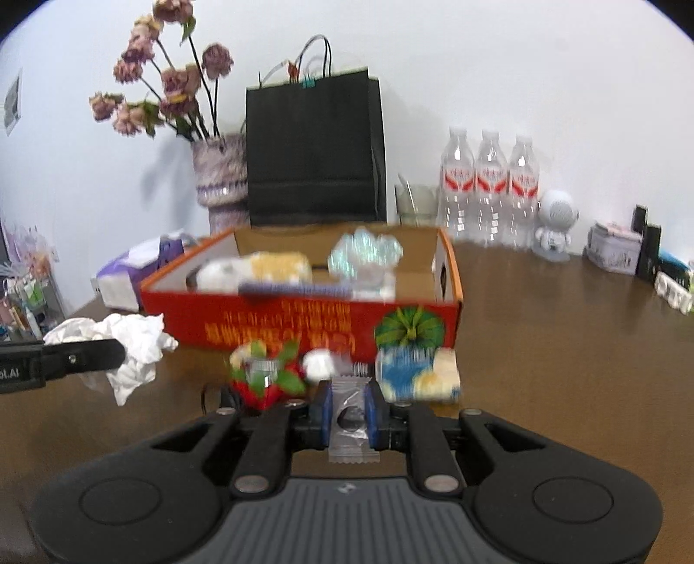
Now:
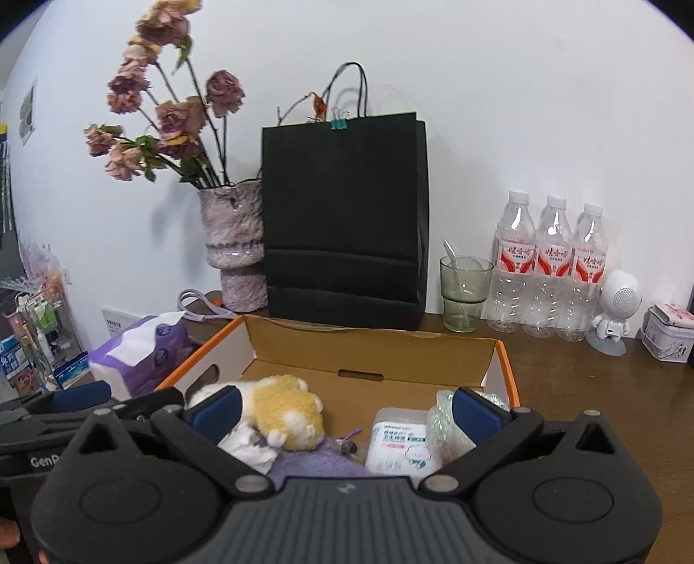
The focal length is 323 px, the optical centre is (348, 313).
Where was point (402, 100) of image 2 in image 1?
[360, 63]
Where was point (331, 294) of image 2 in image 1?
[305, 217]
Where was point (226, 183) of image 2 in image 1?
[215, 135]
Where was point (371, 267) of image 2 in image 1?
[336, 190]
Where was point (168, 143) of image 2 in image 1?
[170, 101]
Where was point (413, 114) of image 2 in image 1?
[366, 69]
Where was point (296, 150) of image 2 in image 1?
[274, 104]
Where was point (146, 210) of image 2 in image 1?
[137, 174]
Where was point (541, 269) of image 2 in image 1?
[480, 187]
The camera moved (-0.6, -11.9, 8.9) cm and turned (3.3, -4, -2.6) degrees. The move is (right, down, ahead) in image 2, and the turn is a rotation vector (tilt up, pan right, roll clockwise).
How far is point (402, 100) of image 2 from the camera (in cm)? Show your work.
Same point in image 1: (360, 63)
Lens distortion: too large to triangulate
Estimated depth: about 43.3 cm
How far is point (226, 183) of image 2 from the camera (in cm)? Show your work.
Same point in image 1: (215, 135)
Lens distortion: too large to triangulate
Estimated depth: about 48.6 cm
